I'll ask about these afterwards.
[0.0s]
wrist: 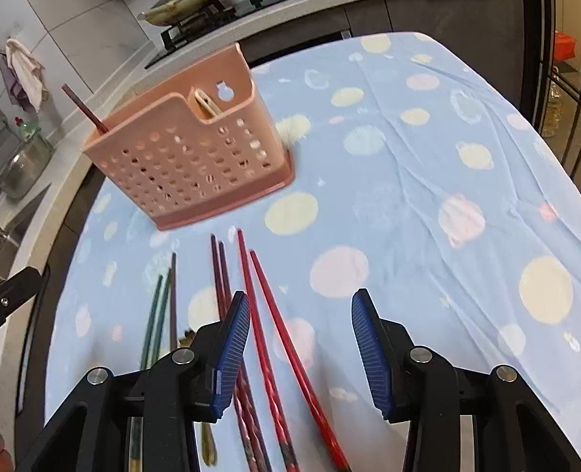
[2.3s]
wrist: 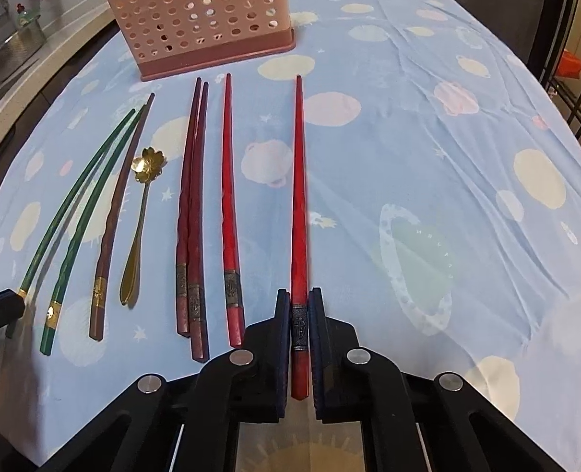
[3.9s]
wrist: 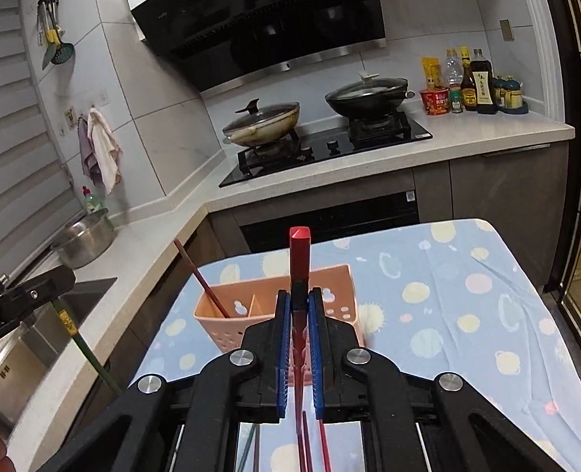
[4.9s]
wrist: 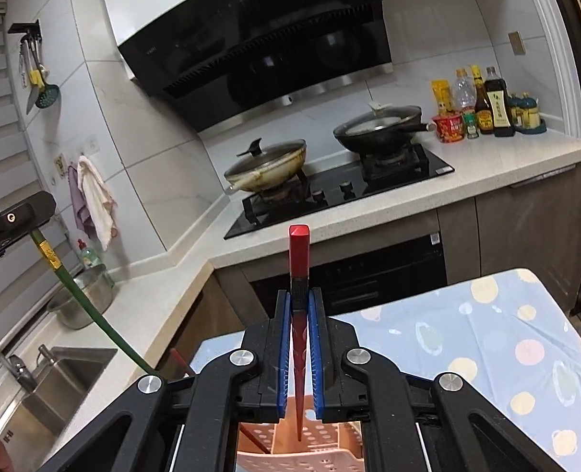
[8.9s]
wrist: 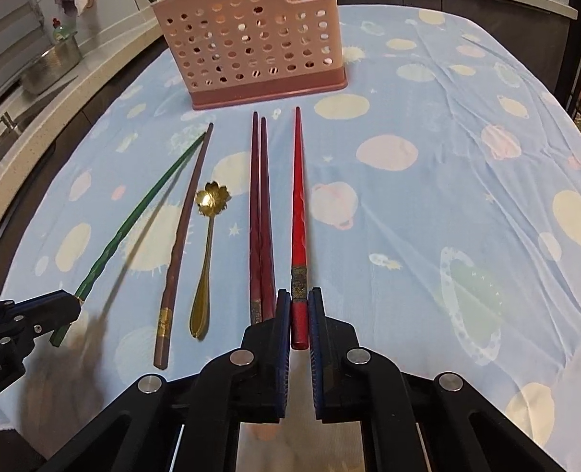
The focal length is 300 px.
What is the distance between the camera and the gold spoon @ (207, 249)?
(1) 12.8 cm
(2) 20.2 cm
2
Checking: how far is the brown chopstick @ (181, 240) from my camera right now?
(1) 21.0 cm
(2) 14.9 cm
1
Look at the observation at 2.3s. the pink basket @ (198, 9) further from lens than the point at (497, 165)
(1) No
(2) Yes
2
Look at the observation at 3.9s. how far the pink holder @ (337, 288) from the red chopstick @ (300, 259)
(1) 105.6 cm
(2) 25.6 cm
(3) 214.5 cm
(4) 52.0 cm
2
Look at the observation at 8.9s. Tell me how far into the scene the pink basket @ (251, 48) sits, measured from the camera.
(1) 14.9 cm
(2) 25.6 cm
2
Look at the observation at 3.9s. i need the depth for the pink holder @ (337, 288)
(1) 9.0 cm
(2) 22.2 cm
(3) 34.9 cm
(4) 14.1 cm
3
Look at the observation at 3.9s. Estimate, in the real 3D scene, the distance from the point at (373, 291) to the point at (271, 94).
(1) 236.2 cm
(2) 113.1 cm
2
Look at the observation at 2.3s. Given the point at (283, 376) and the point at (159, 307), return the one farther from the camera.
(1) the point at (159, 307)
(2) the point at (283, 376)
1
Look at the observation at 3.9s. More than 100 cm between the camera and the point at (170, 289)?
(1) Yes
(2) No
2
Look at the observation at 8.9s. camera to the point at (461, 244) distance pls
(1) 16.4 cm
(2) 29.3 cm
1
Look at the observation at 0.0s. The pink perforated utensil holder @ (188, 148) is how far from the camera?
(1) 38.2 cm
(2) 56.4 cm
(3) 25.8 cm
3
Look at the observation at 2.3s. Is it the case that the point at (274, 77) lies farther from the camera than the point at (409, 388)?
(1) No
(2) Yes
2
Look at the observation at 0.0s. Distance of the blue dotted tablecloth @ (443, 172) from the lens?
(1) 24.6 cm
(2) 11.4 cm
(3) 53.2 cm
1
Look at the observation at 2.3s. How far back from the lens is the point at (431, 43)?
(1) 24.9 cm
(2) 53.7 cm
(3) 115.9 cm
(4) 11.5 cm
1
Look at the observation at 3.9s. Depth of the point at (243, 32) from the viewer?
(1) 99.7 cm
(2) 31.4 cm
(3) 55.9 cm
1
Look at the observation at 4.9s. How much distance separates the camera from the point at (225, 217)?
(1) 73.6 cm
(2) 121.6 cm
2
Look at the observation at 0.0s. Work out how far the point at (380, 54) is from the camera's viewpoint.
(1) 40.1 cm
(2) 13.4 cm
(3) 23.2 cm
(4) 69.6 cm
1
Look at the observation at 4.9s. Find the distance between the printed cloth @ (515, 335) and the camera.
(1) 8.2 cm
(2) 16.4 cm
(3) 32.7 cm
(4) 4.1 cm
3
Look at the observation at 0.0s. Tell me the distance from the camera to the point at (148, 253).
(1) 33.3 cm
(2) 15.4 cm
1
